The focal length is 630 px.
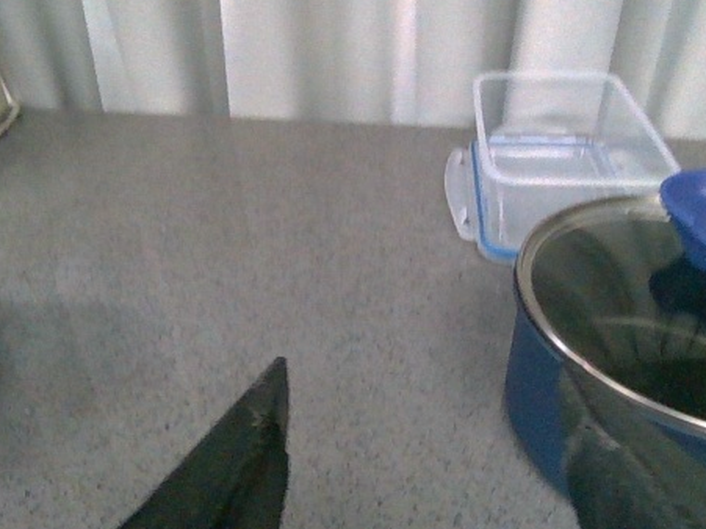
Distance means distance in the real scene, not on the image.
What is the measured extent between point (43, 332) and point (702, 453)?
37.8 centimetres

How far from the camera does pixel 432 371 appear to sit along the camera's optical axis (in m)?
0.376

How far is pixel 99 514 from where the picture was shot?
302 mm

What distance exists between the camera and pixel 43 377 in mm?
376

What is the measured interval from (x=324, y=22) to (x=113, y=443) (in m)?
0.469

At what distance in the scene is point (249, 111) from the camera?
0.696 m

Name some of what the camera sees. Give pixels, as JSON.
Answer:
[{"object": "glass lid", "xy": [689, 337]}]

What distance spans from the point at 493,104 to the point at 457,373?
356 millimetres

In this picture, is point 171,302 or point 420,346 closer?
point 420,346

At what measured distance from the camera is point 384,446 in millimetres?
332

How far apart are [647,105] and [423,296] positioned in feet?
1.285

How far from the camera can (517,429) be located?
1.073ft

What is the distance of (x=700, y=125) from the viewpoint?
0.633m

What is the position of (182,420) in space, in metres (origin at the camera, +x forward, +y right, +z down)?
(0.348, -0.094, 0.085)

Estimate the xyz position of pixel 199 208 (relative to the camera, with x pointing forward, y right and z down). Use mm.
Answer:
(539, -132, -48)

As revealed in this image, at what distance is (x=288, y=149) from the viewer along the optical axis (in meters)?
0.635

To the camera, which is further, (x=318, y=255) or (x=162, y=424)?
(x=318, y=255)
